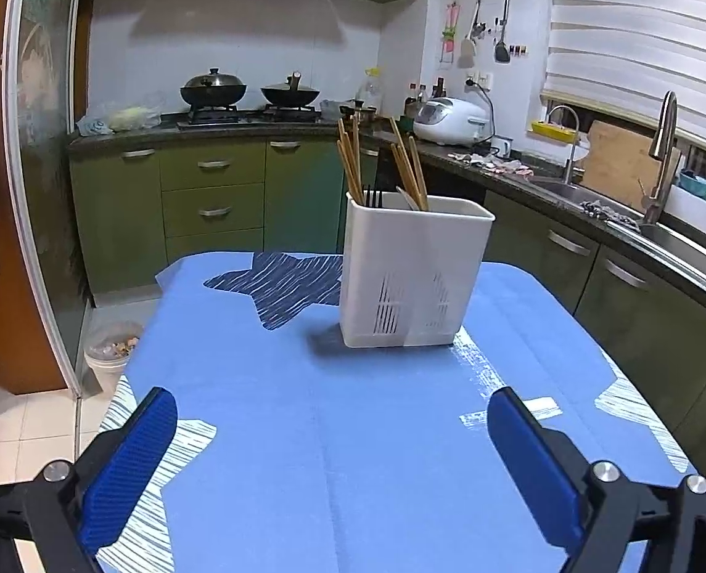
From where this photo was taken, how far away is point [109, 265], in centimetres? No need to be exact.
146
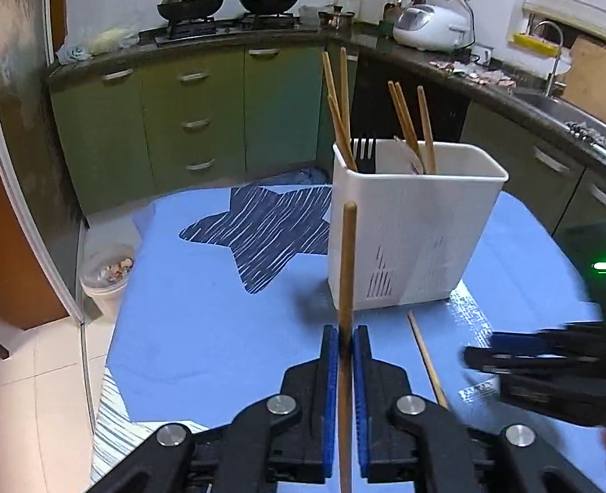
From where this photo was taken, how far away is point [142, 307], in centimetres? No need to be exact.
34
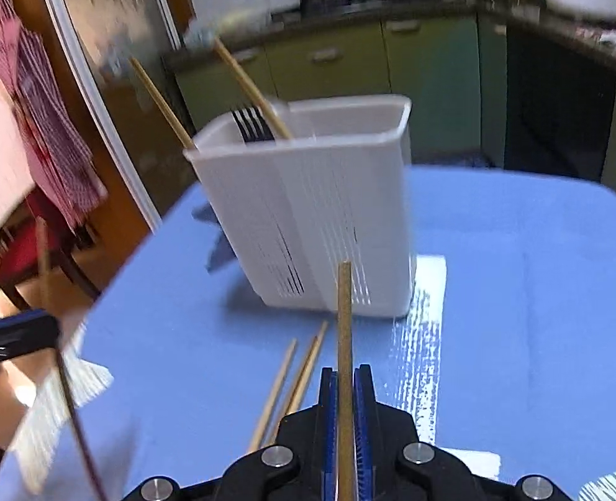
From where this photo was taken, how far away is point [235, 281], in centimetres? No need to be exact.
37
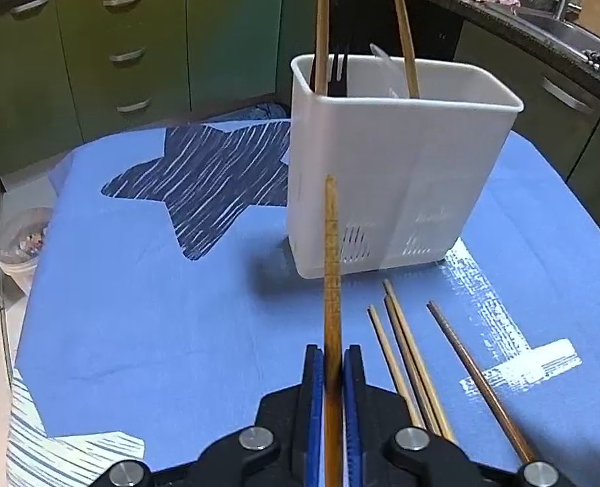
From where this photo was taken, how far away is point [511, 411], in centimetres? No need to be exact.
25
